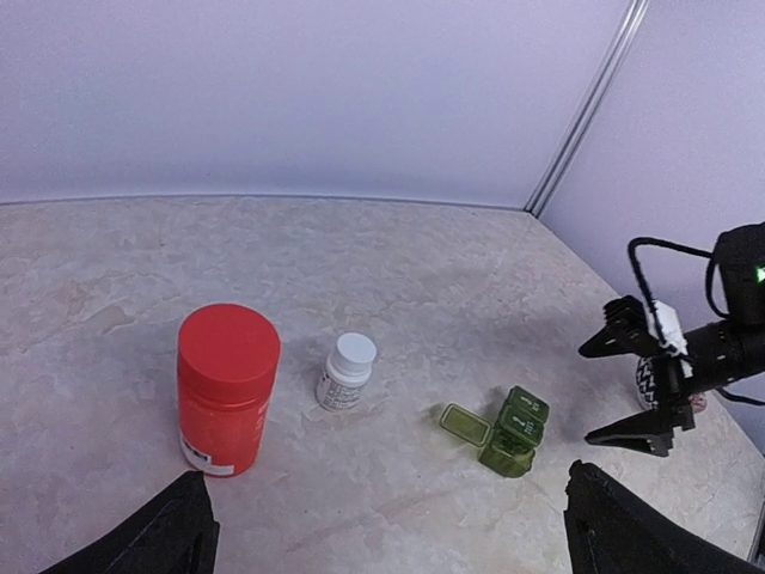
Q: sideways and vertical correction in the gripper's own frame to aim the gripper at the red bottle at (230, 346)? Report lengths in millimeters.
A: It's 74 mm to the left and 22 mm down in the gripper's frame.
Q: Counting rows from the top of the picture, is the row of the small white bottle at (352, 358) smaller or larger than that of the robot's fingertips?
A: The row number is smaller for the small white bottle at (352, 358).
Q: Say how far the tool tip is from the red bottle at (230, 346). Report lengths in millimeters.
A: Close to 125 mm.
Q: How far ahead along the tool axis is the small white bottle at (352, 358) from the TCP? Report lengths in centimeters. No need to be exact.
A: Something like 17 cm.
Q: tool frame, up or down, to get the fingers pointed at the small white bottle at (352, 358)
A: It's down in the gripper's frame.
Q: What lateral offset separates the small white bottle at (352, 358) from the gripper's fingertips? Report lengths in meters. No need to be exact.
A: 0.02 m to the left.
